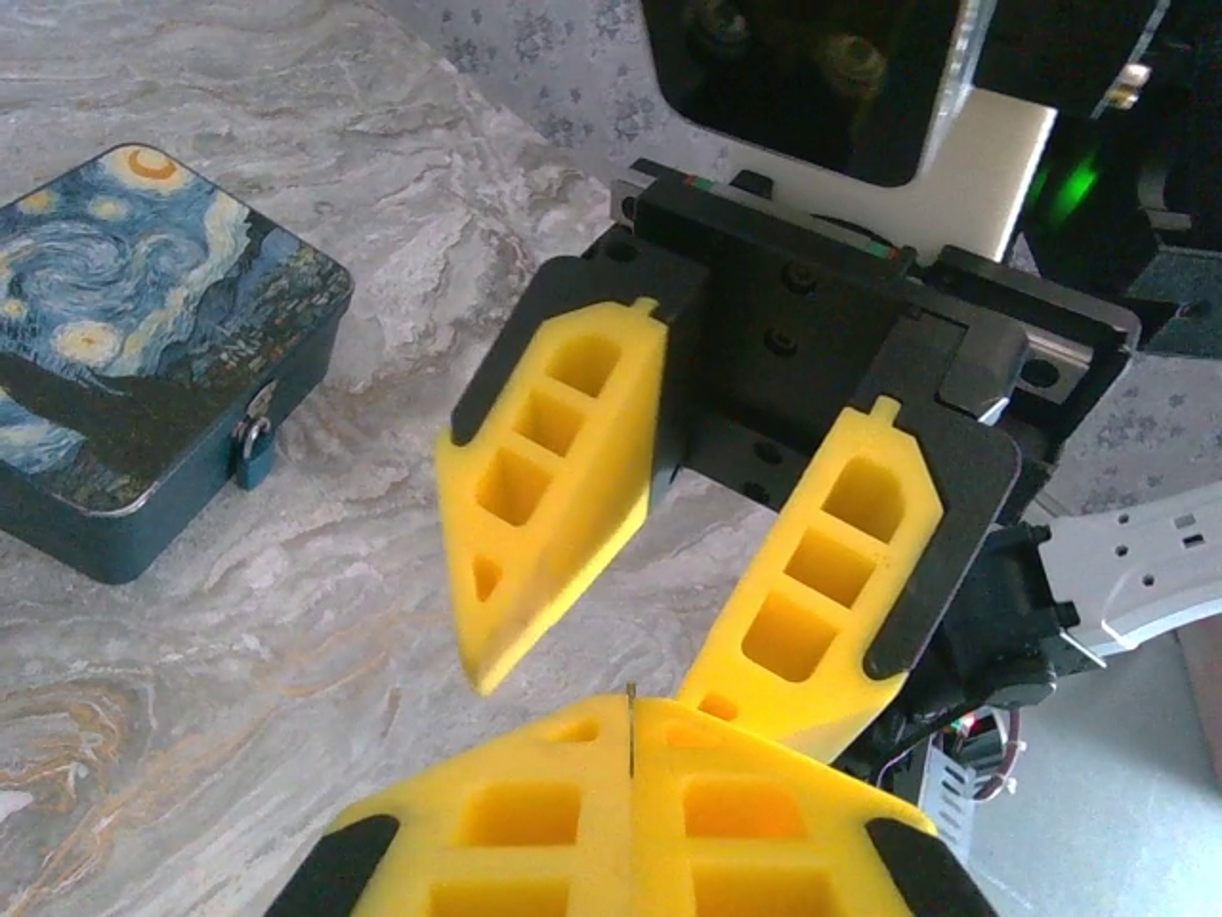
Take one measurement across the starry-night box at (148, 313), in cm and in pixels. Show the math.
Actual size ≈ 18.4 cm
Edges: (15, 533), (222, 192)
Apparent size = √((222 - 15)² + (533 - 192)²) = 399 px
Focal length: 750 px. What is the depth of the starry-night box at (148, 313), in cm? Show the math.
Distance from the camera = focal length · actual size / apparent size = 750 · 18.4 / 399 = 34.6 cm
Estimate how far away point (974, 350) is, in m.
0.115
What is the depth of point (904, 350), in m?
0.116
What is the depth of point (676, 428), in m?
0.157
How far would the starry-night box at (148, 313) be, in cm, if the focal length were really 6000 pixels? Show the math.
Distance from the camera = focal length · actual size / apparent size = 6000 · 18.4 / 399 = 276.7 cm
